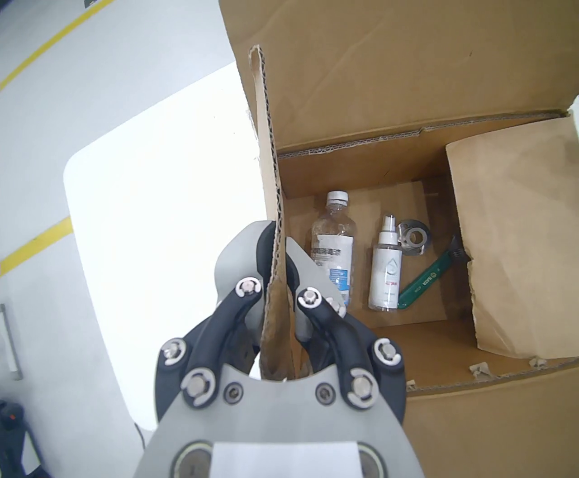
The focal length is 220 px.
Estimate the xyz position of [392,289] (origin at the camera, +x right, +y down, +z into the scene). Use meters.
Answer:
(0.148, 0.063, 0.281)

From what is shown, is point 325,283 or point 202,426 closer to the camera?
point 202,426

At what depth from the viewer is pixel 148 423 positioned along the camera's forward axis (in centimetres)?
37.8

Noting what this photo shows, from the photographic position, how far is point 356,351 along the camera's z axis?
0.07 meters

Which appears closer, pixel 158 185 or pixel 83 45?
pixel 158 185

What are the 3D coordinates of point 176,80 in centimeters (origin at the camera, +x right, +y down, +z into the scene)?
(-23.1, -35.7, 45.8)

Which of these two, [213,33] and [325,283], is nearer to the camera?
[325,283]

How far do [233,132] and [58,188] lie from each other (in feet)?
1.57

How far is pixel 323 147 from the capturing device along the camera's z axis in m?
0.20

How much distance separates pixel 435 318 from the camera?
0.30m

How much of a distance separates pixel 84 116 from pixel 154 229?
40.0 centimetres

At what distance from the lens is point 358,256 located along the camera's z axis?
329 mm

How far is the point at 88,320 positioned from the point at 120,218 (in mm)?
236

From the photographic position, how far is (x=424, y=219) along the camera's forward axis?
315mm

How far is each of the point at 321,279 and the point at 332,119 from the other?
0.495 ft

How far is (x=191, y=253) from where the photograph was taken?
0.39 metres

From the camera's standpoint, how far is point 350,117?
18.3 cm

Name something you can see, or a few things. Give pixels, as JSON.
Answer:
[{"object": "clear bottle", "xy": [331, 234]}, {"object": "box", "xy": [406, 67]}]
